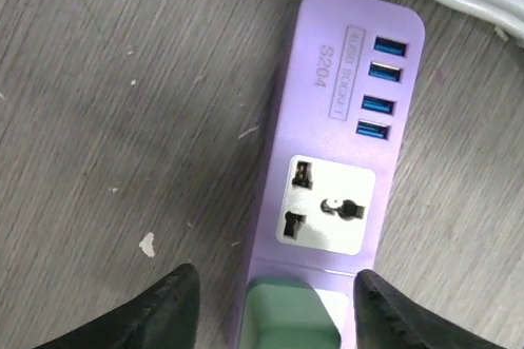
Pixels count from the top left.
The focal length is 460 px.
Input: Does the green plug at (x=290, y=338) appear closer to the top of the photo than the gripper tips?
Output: no
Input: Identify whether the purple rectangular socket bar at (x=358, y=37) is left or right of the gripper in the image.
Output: right
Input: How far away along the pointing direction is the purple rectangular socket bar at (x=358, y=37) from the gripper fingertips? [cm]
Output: 7.6
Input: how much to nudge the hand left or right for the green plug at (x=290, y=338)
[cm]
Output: 0.5 to the right
